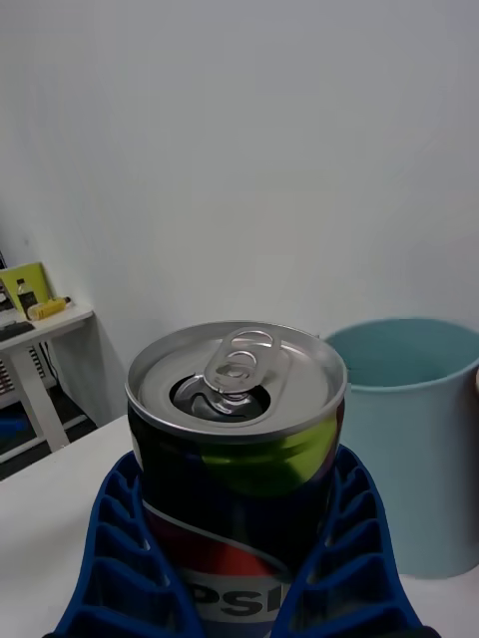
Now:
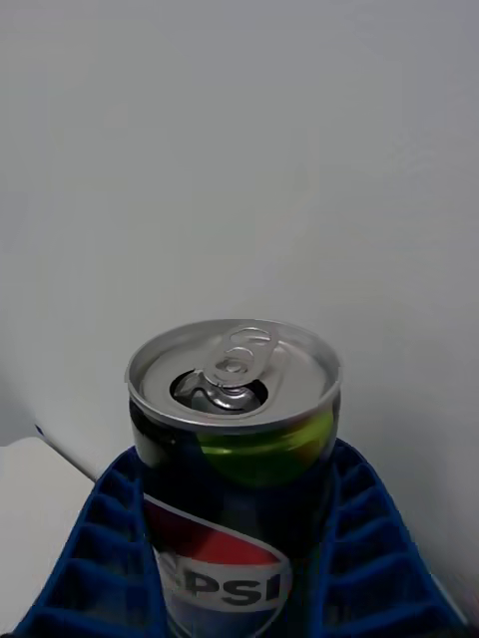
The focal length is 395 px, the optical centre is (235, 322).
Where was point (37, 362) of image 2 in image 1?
[213, 312]
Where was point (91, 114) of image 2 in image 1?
[292, 143]
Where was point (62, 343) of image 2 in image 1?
[241, 288]
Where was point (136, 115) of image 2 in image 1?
[318, 140]
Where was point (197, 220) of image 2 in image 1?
[347, 184]
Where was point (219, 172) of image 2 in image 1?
[360, 160]
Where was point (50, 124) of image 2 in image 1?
[265, 151]
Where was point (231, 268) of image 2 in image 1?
[364, 205]
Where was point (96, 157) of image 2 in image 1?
[291, 163]
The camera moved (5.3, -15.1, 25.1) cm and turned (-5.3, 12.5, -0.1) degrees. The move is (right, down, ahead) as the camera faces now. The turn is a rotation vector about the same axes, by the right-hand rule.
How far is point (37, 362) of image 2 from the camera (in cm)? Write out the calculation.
In image 1: (213, 312)
Lens distortion: small
Without the rotation = (213, 312) rotated by (5.3, -12.5, 0.1) degrees = (124, 274)
Shift in y = 274 - 362 = -88 px
Pixels from centre = 274 - 322 = -48 px
Depth = (focal length * move down - pixels from centre * move ahead) / shift = (395 * (-15.1) - (-48) * 25.1) / (-88) = (-5964.5 - (-1204.8)) / (-88) = -4759.7 / (-88) = 54.1 cm
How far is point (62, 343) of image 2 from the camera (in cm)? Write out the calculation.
In image 1: (241, 288)
Lens distortion: small
Without the rotation = (241, 288) rotated by (5.3, -12.5, 0.1) degrees = (153, 249)
Shift in y = 249 - 343 = -94 px
Pixels from centre = 249 - 322 = -73 px
Depth = (focal length * move down - pixels from centre * move ahead) / shift = (395 * (-15.1) - (-73) * 25.1) / (-94) = (-5964.5 - (-1832.3)) / (-94) = -4132.2 / (-94) = 44.0 cm
